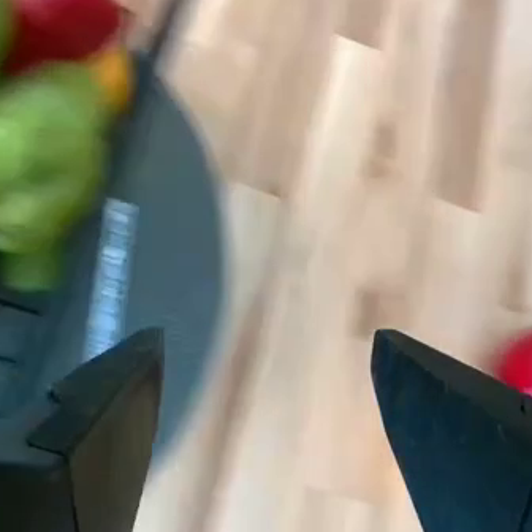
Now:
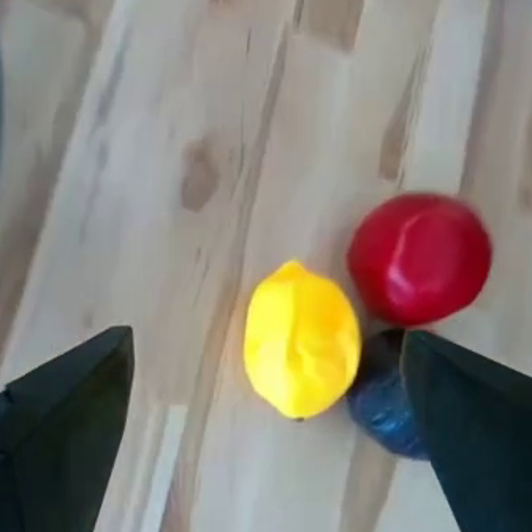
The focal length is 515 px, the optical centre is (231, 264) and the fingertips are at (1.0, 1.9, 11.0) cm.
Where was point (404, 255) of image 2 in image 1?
out of view
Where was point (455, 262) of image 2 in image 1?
out of view
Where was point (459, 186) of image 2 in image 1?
out of view
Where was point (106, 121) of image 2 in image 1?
[298, 270]
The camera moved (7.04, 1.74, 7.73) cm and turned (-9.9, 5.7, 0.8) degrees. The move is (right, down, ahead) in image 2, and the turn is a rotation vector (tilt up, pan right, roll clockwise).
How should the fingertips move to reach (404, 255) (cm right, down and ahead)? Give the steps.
In image 1: out of view, so can't triangulate
Depth: about 23.5 cm
Right of the camera = (x - centre x) * depth / focal length = (404 - 231) * 23.5 / 515 = 7.9 cm
Down from the camera = (y - centre y) * depth / focal length = (255 - 264) * 23.5 / 515 = -0.4 cm
Offset = (right, down, depth) - fingertips = (7.9, -0.4, 23.5) - (1.0, 1.9, 11.0) = (6.9, -2.3, 12.5) cm
If I closed now, would that point be between the fingertips? no
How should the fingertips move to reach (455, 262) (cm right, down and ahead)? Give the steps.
In image 1: out of view, so can't triangulate
Depth: about 23.5 cm
Right of the camera = (x - centre x) * depth / focal length = (455 - 231) * 23.5 / 515 = 10.2 cm
Down from the camera = (y - centre y) * depth / focal length = (262 - 264) * 23.5 / 515 = -0.1 cm
Offset = (right, down, depth) - fingertips = (10.2, -0.1, 23.5) - (1.0, 1.9, 11.0) = (9.2, -2.0, 12.5) cm
If I closed now, would that point be between the fingertips? no
